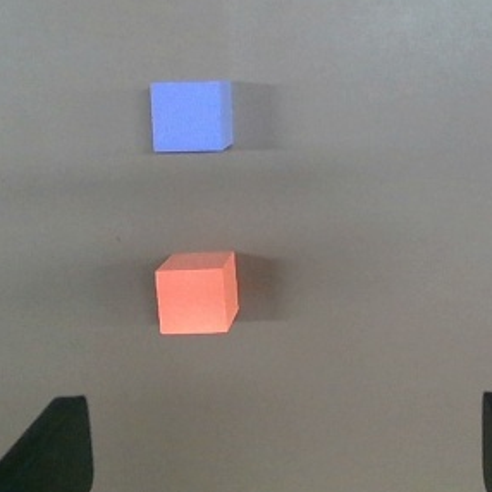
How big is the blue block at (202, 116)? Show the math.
Physical size ≈ 6.7 cm
Opposite edges: (152, 116), (231, 116)
Size in pixels = 231 - 152 = 79 px
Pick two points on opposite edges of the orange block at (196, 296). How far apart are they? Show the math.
Physical size ≈ 7.5 cm
Opposite edges: (195, 252), (198, 333)
Size in pixels = √((198 - 195)² + (333 - 252)²) = 81 px
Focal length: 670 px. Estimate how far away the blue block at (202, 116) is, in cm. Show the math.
Depth = focal length × physical size / size in pixels = 670 × 6.7 / 79 = 56.8 cm
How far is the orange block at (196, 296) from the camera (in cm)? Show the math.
Depth = focal length × physical size / size in pixels = 670 × 7.5 / 81 = 62.0 cm
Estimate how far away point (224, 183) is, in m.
0.642
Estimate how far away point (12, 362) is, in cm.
67.8
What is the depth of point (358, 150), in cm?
63.2
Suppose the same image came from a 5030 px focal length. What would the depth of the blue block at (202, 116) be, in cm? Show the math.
Depth = focal length × physical size / size in pixels = 5030 × 6.7 / 79 = 426.6 cm
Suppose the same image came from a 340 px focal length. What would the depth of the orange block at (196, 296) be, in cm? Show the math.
Depth = focal length × physical size / size in pixels = 340 × 7.5 / 81 = 31.5 cm
